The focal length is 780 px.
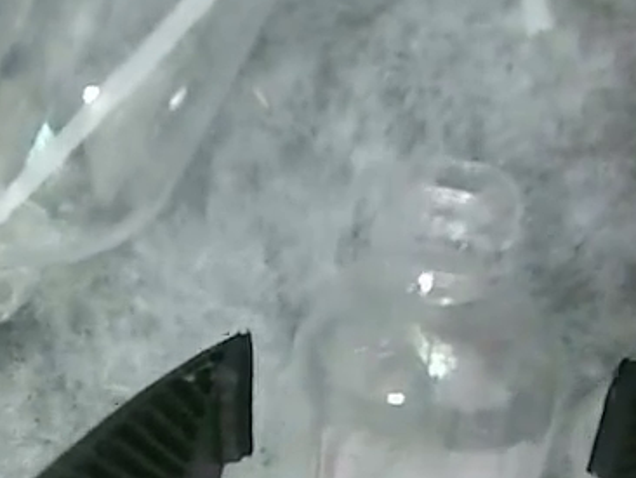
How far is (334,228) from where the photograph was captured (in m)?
0.136

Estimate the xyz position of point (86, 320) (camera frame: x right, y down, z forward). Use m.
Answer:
(-0.042, 0.015, 0.144)

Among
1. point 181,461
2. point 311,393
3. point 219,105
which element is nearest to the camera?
point 181,461

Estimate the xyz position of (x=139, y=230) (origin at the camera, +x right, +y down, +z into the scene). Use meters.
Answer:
(-0.031, -0.002, 0.137)

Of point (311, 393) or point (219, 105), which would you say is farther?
point (311, 393)

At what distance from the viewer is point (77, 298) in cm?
14.2

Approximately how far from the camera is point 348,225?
0.444ft

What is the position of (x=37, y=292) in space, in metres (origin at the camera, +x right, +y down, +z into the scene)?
(-0.050, 0.010, 0.142)

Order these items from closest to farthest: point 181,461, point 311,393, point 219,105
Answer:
point 181,461 < point 219,105 < point 311,393

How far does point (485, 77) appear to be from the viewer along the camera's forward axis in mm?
124

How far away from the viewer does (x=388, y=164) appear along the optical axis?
13.1 cm

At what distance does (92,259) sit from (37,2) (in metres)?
0.044

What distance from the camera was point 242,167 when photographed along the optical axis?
0.132 m

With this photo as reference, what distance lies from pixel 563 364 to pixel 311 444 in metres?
0.050

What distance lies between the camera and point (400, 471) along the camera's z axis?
0.155 meters

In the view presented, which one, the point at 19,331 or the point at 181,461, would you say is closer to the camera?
the point at 181,461

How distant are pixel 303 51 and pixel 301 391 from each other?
2.51 inches

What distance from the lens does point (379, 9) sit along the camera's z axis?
0.121 metres

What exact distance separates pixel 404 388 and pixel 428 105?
0.177 feet

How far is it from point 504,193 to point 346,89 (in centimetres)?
3.2

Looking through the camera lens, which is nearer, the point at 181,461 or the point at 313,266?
the point at 181,461

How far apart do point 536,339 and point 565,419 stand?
19 mm

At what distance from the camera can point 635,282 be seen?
5.45 inches
